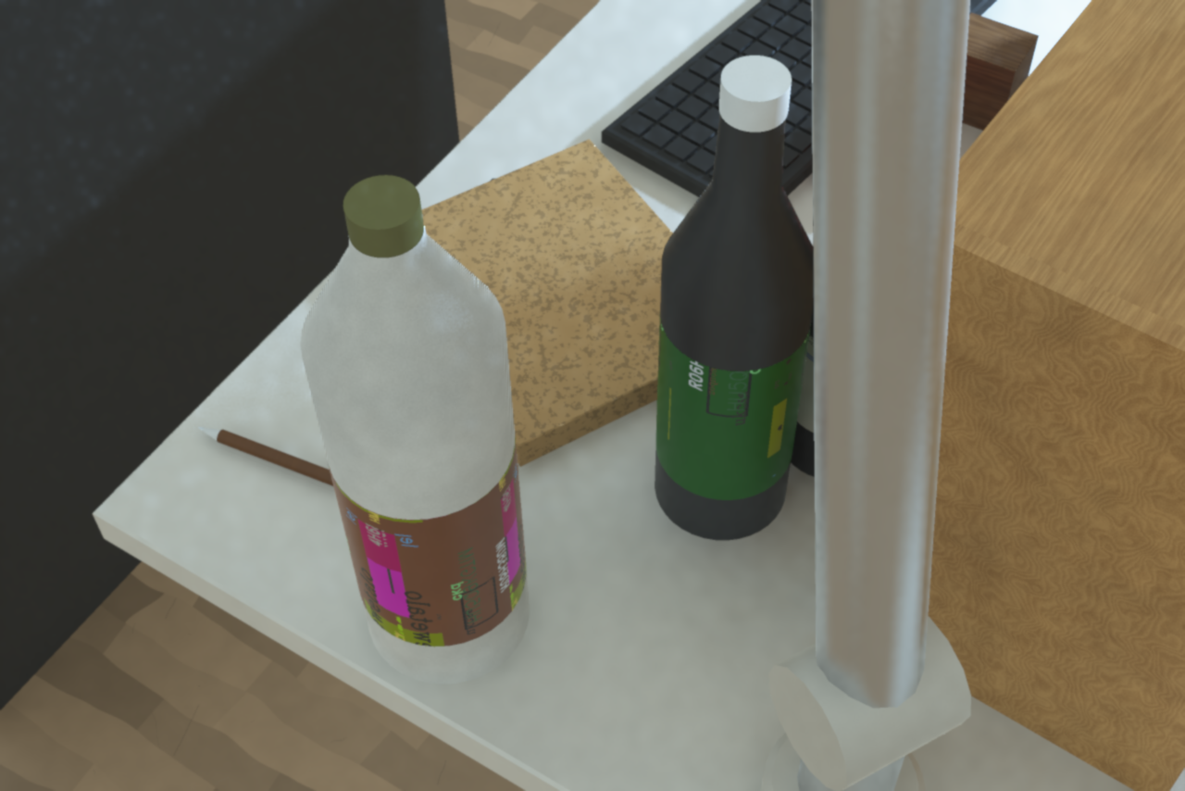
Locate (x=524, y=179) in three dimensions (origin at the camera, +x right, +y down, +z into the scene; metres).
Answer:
(-0.045, -0.142, 1.035)

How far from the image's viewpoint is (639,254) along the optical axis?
99.2 centimetres

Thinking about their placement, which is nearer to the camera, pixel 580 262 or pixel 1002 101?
pixel 580 262

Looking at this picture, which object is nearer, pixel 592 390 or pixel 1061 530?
pixel 1061 530

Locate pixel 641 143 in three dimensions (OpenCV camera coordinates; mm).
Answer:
(33, -171, 1066)

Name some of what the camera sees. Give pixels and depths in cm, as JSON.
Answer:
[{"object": "bottle", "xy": [734, 323], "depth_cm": 73.8}, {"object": "pen", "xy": [270, 455], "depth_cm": 91.4}]

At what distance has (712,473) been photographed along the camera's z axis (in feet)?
2.74

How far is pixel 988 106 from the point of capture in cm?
107.3

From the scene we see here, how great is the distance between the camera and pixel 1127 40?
0.69m

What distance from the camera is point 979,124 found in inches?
42.81

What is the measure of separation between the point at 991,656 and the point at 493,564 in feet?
0.83

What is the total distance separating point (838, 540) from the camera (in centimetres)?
59.3

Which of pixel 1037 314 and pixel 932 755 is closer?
pixel 1037 314

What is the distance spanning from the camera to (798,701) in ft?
2.20

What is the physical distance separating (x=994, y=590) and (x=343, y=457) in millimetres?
313

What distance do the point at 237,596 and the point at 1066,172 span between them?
49.3cm

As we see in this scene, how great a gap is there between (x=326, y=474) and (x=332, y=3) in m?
0.74

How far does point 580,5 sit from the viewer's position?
219.2 cm
